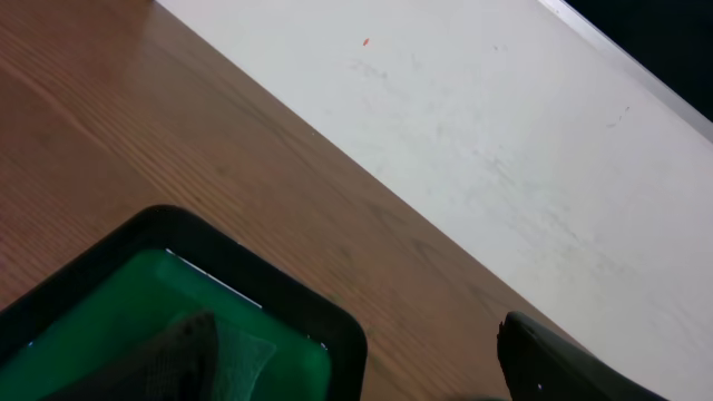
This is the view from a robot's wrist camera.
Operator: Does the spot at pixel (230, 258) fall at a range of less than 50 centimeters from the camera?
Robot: Yes
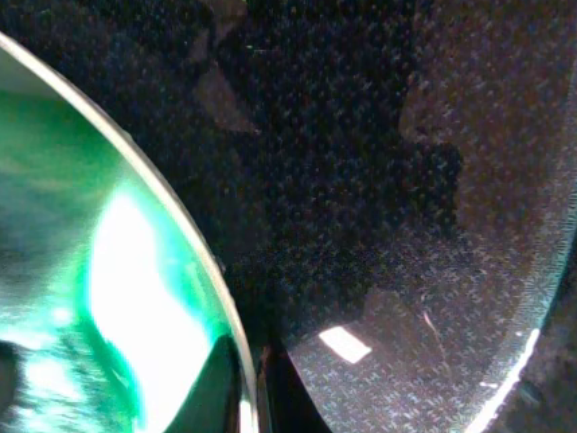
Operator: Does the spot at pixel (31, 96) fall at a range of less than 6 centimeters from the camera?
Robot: No
